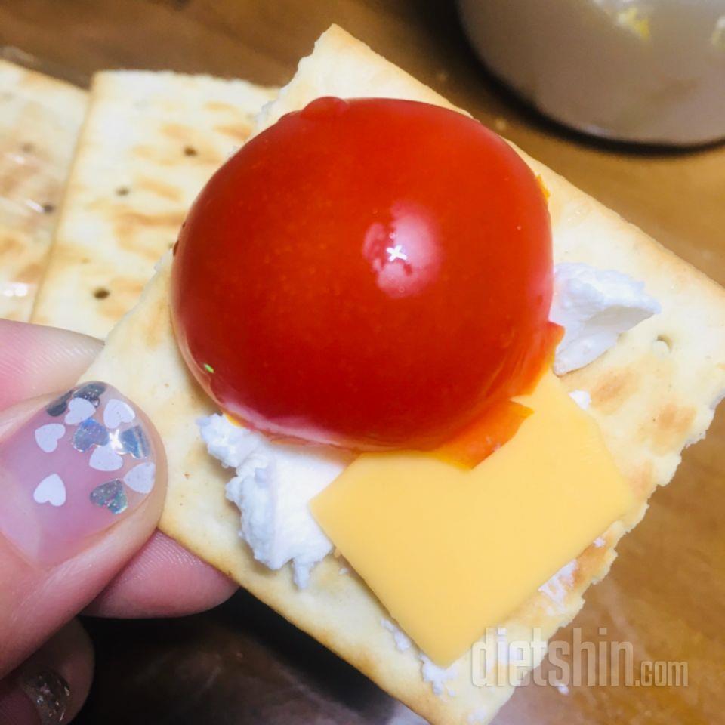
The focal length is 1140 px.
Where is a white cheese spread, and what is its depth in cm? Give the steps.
Pixel: (275, 493)
Opposite edges: (225, 416), (314, 564)
Size in the image = √((314 - 225)² + (564 - 416)²) = 173 px
Physical size ≈ 1.6 cm
Depth = focal length × physical size / size in the image = 1140 × 1.6 / 173 = 10.5 cm
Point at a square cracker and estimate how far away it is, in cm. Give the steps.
Pixel: (137, 186)
Opposite edges: (55, 325), (200, 75)
Size in the image = √((200 - 55)² + (325 - 75)²) = 289 px
Physical size ≈ 3.8 cm
Depth = focal length × physical size / size in the image = 1140 × 3.8 / 289 = 15.0 cm
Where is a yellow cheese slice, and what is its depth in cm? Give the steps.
Pixel: (474, 522)
Opposite edges: (361, 575), (612, 459)
Size in the image = √((612 - 361)² + (575 - 459)²) = 277 px
Physical size ≈ 2.5 cm
Depth = focal length × physical size / size in the image = 1140 × 2.5 / 277 = 10.3 cm
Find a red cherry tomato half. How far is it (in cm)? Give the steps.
Pixel: (365, 276)
Opposite edges: (175, 322), (550, 231)
Size in the image = √((550 - 175)² + (322 - 231)²) = 386 px
Physical size ≈ 3.2 cm
Depth = focal length × physical size / size in the image = 1140 × 3.2 / 386 = 9.5 cm
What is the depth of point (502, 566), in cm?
10.4
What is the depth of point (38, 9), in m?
0.164
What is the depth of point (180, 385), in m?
0.114
